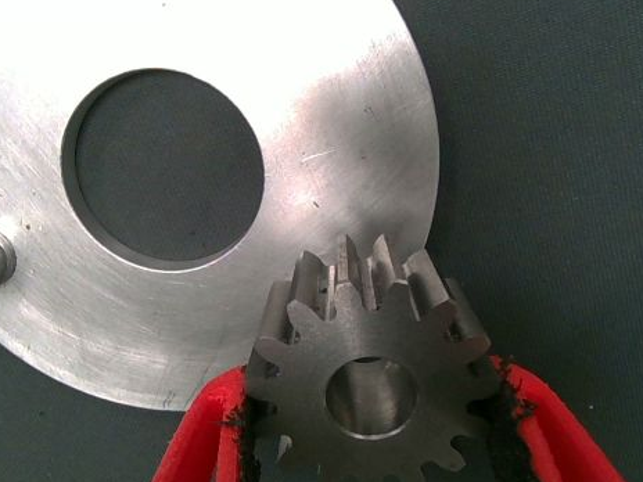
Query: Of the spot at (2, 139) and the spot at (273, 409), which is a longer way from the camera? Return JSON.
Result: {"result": "spot at (2, 139)"}
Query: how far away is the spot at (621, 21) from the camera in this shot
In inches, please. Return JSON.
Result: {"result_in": 5.1}
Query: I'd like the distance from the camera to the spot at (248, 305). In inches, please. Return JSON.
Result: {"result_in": 5.6}
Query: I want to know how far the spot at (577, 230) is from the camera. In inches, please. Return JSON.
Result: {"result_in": 5.7}
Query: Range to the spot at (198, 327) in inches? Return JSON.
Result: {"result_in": 5.6}
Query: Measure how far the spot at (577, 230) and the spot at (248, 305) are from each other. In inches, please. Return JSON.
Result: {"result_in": 3.6}
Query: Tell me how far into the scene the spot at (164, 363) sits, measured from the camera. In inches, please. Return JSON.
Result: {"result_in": 5.8}
